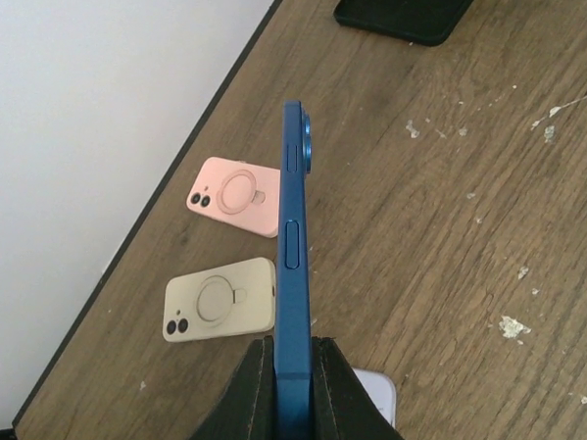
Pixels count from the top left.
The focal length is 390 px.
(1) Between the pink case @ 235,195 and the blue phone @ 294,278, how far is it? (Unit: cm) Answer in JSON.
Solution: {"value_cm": 37.2}
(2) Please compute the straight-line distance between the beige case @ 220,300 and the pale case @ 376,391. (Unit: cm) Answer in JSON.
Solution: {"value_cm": 19.0}
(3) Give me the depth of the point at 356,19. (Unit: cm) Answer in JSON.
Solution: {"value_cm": 45.3}
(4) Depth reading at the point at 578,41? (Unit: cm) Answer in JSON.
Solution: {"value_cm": 32.5}
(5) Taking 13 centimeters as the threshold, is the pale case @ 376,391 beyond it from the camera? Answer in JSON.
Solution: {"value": true}
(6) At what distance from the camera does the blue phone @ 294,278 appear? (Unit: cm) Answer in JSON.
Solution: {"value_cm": 9.1}
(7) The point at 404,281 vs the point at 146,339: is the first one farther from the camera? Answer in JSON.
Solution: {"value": false}
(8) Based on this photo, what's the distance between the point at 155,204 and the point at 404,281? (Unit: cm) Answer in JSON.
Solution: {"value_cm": 36.8}
